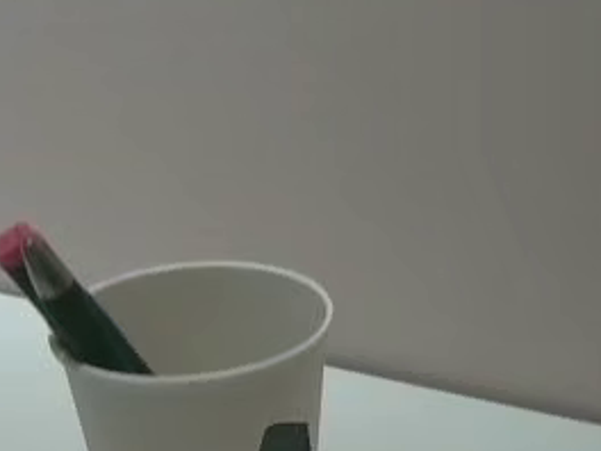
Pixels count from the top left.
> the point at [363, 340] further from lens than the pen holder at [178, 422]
Yep.
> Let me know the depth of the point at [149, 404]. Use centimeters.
26.8 centimetres.
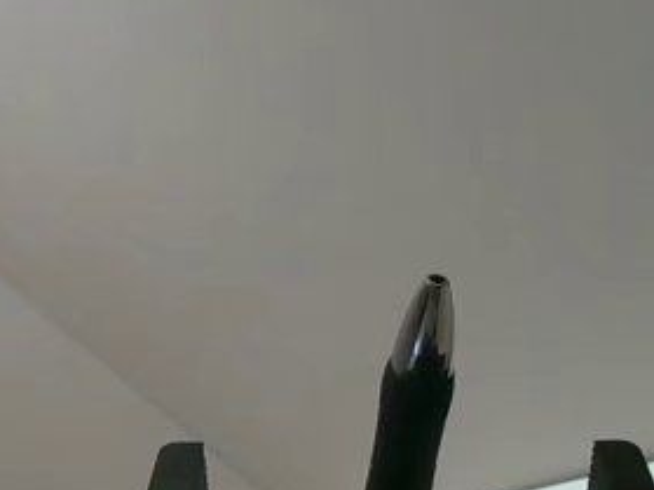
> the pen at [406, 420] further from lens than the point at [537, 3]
Nope.
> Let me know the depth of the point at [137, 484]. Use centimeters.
92.2 centimetres.
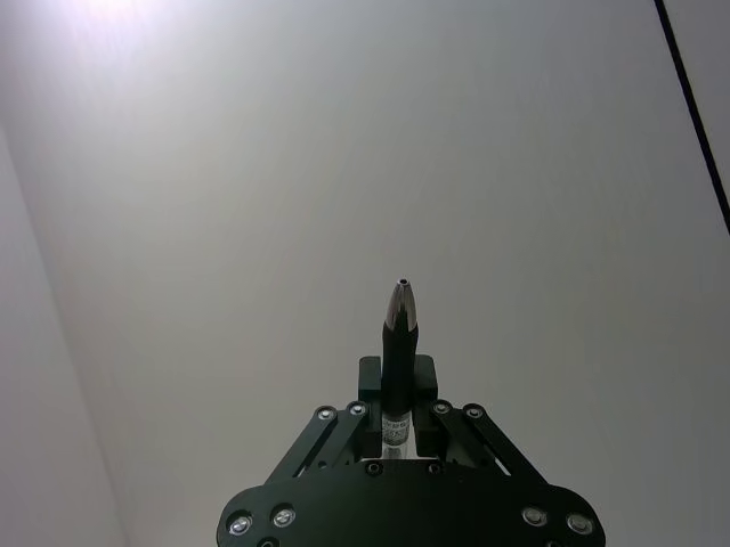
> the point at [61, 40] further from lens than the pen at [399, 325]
Yep.
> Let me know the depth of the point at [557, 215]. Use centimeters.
32.9 centimetres.
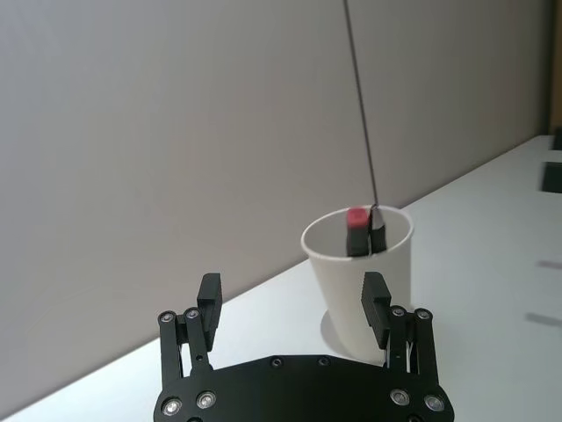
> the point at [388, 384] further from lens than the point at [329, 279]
Nope.
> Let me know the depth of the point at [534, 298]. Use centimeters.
31.0 centimetres.
